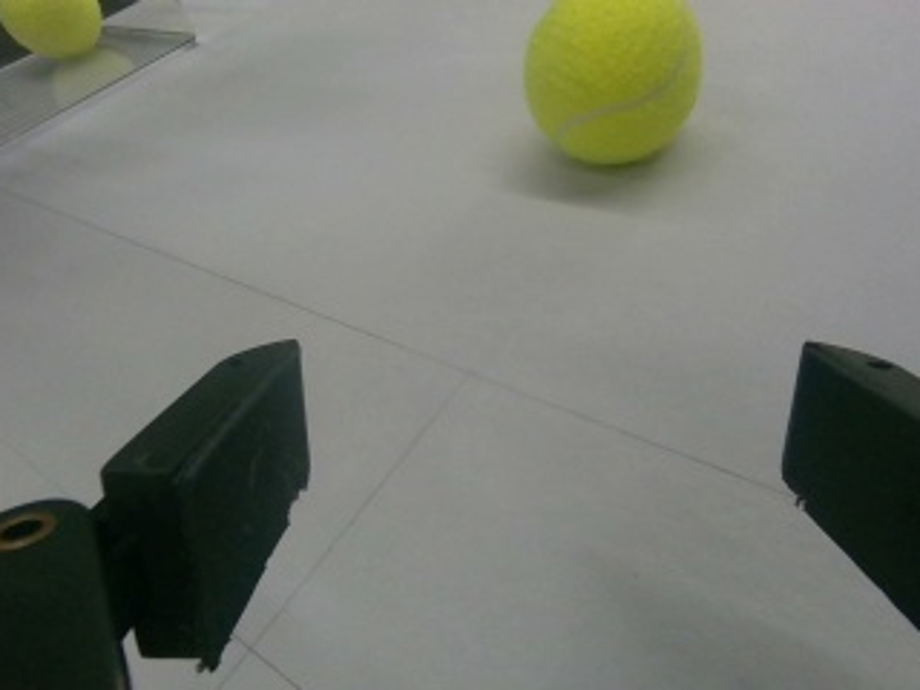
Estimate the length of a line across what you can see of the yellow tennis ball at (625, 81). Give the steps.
Actual span ≈ 5.9 cm
Edges: (527, 81), (697, 81)
Span in the image = 697 − 527 = 170 px
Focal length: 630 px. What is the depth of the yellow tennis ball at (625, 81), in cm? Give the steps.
Distance from the camera = focal length × actual span ÷ span in the image = 630 × 5.9 ÷ 170 = 21.9 cm
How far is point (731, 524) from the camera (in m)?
0.145
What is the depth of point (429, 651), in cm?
13.8
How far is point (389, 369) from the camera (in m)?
0.198
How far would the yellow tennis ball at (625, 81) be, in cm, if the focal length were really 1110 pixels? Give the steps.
Distance from the camera = focal length × actual span ÷ span in the image = 1110 × 5.9 ÷ 170 = 38.5 cm
